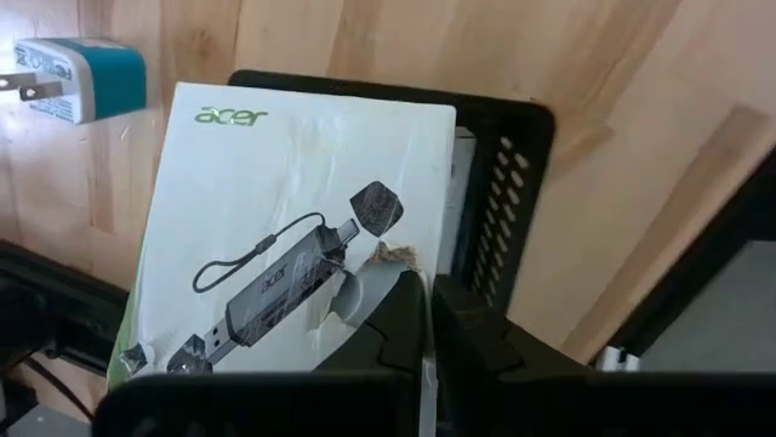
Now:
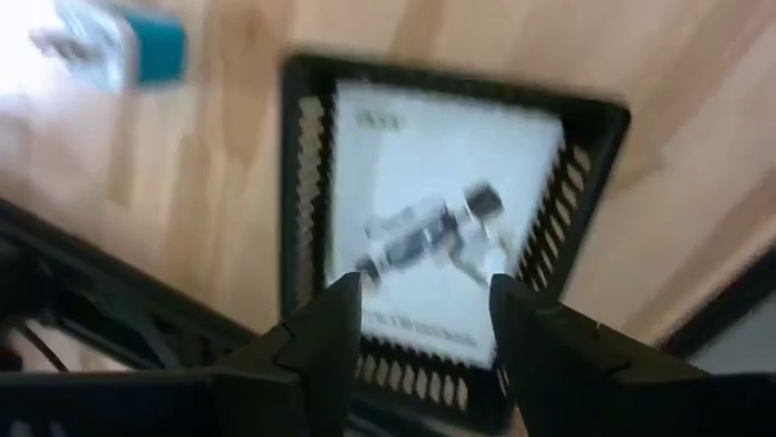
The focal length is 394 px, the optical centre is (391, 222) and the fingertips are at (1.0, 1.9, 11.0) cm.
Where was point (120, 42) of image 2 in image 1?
[76, 76]
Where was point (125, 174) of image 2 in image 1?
[105, 200]
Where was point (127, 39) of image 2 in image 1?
[83, 73]
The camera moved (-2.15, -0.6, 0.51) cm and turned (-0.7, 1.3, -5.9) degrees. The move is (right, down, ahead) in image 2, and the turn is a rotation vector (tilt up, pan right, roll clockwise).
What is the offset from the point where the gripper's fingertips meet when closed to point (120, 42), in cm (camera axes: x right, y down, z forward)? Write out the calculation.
Same point in image 1: (76, 76)
Lens distortion: small
Without the rotation = (76, 76) rotated by (0.7, -1.3, 5.9) degrees = (77, 35)
Shift in x = 77 - 120 = -43 px
Pixels from centre = 77 - 391 = -314 px
Depth = (focal length * move right - pixels from centre * move ahead) / shift = (394 * (-2.15) - (-314) * 0.51) / (-43) = (-847.1 - (-160.14)) / (-43) = -686.96 / (-43) = 16.0 cm
Right of the camera ≈ -11.2 cm
Down from the camera ≈ -7.4 cm
Offset = (right, down, depth) - fingertips = (-11.2, -7.4, 16.0) - (1.0, 1.9, 11.0) = (-12.2, -9.3, 5.0) cm
Between the fingers? no
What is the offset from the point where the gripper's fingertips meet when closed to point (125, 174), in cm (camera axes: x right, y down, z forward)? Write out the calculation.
Same point in image 1: (105, 200)
Lens distortion: small
Without the rotation = (105, 200) rotated by (0.7, -1.3, 5.9) degrees = (95, 164)
Shift in x = 95 - 125 = -30 px
Pixels from centre = 95 - 391 = -296 px
Depth = (focal length * move right - pixels from centre * move ahead) / shift = (394 * (-2.15) - (-296) * 0.51) / (-30) = (-847.1 - (-150.96)) / (-30) = -696.14 / (-30) = 23.2 cm
Right of the camera ≈ -15.9 cm
Down from the camera ≈ -2.9 cm
Offset = (right, down, depth) - fingertips = (-15.9, -2.9, 23.2) - (1.0, 1.9, 11.0) = (-16.9, -4.8, 12.2) cm
Between the fingers? no
